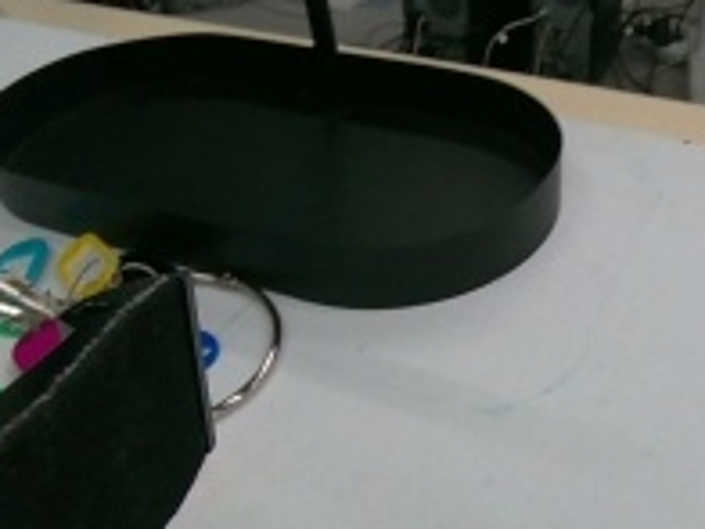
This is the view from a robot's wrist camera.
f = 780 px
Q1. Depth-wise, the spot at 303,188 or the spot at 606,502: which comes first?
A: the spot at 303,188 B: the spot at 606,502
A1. B

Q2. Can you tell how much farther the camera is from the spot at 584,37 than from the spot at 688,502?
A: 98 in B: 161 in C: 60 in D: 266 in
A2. C

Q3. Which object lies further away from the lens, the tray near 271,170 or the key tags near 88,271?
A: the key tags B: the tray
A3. B

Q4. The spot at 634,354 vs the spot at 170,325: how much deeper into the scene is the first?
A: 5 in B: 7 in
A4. B

